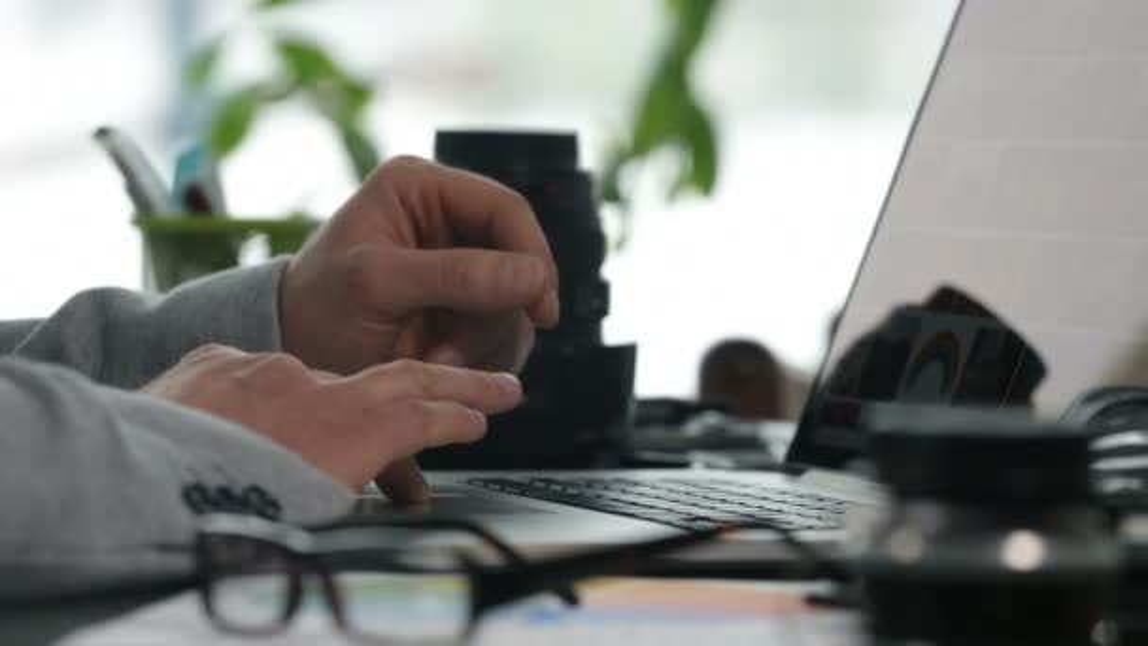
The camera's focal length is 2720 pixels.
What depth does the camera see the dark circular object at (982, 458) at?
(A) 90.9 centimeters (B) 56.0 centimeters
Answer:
(A) 90.9 centimeters
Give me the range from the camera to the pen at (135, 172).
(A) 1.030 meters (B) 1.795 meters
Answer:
(B) 1.795 meters
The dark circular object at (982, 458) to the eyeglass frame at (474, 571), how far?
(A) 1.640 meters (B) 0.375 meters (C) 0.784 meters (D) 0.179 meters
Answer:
(D) 0.179 meters
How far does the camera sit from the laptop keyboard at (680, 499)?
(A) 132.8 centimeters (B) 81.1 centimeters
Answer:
(A) 132.8 centimeters
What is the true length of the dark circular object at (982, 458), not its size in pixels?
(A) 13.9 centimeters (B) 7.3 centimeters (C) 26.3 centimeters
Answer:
(B) 7.3 centimeters
